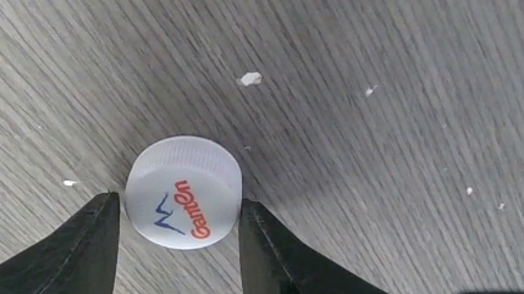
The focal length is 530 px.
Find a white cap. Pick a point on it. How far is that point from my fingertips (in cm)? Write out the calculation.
Where the fingertips would meet: pixel (175, 207), depth ≈ 14.9 cm
White cap: pixel (185, 173), depth ≈ 13.9 cm
Forward = object depth - fingertip depth = 13.9 - 14.9 = -1.0 cm
Right of the fingertips ≈ 0.3 cm
Down from the fingertips ≈ -1.0 cm
Distance = √(forward² + right² + down²) = √((-1.0)² + 0.3² + (-1.0)²) = 1.4 cm
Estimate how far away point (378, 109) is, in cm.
13.2
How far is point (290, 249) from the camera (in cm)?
10.1
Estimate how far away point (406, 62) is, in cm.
12.4
